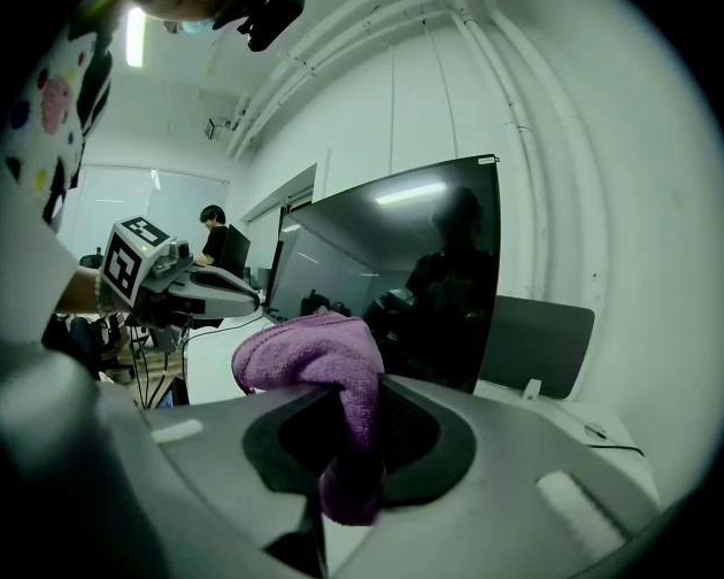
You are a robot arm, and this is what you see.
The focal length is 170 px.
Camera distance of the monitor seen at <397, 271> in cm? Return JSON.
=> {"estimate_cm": 26.1}
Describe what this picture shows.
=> A gripper holds a purple cloth in front of a large dark screen in a white-walled room, with another handheld device to the left and a person in the background.
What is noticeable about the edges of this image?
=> The view is curved like a fisheye lens, with dark corners.
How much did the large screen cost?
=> Can't tell from the photo.
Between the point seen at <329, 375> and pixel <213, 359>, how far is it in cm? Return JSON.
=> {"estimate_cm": 57.0}
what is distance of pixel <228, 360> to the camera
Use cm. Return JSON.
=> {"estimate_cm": 43.5}
